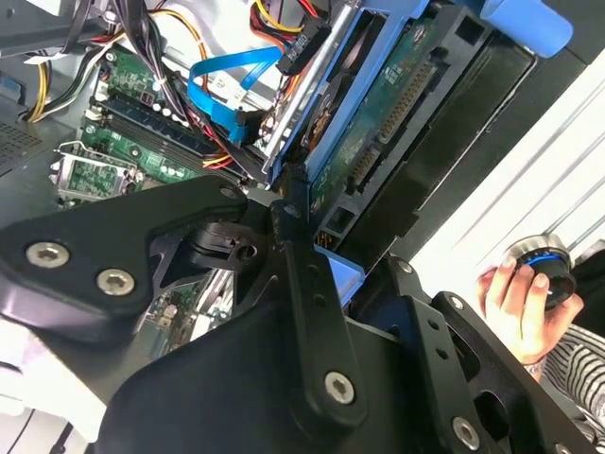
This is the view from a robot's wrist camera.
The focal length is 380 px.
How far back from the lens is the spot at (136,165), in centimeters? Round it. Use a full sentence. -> The spot at (136,165) lies at roughly 36 cm from the camera.
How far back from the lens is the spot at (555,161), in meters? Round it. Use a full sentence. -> From the viewpoint of this photo, the spot at (555,161) is 0.37 m away.
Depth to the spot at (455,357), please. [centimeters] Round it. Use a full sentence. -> The camera is separated from the spot at (455,357) by 8 cm.
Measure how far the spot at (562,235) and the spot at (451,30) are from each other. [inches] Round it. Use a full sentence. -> The distance from the spot at (562,235) to the spot at (451,30) is 17 in.
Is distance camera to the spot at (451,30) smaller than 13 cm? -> Yes
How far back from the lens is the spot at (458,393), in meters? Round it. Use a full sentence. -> The z-distance from the camera to the spot at (458,393) is 0.07 m.
